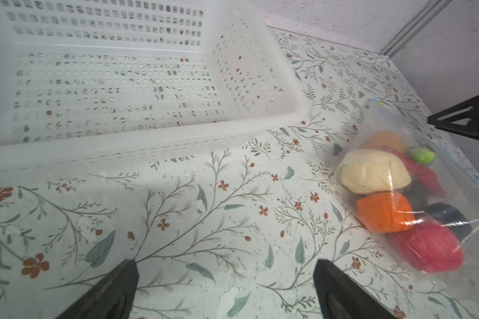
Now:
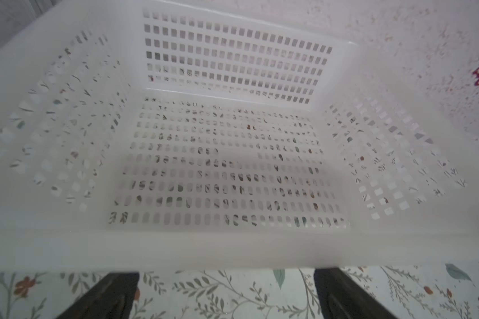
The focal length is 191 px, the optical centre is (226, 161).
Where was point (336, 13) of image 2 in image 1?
out of view
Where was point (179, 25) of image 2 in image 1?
out of view
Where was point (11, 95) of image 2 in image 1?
out of view
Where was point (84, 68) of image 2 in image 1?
out of view
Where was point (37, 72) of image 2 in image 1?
out of view
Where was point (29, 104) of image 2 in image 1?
out of view
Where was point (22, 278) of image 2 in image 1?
out of view
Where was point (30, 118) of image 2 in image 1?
out of view
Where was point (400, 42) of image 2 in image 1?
out of view
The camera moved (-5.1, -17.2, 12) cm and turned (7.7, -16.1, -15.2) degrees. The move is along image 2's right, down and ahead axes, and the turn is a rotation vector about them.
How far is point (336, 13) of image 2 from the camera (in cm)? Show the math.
In image 1: out of view, so can't triangulate
Depth by eye ≈ 27.6 cm
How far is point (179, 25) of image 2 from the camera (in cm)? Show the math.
In image 1: out of view, so can't triangulate
Depth by eye ≈ 22.8 cm
